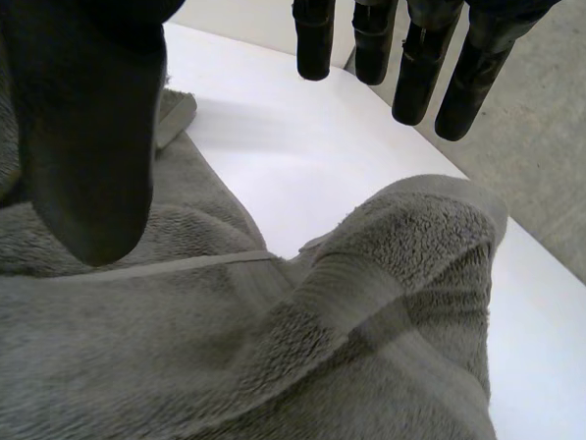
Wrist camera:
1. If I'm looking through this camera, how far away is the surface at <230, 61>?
62.5 centimeters
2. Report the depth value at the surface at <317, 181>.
43.9 centimeters
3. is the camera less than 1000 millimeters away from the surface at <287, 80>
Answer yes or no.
yes
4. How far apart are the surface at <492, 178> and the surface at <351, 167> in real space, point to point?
30.8 centimeters
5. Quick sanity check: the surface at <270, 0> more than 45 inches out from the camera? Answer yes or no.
no
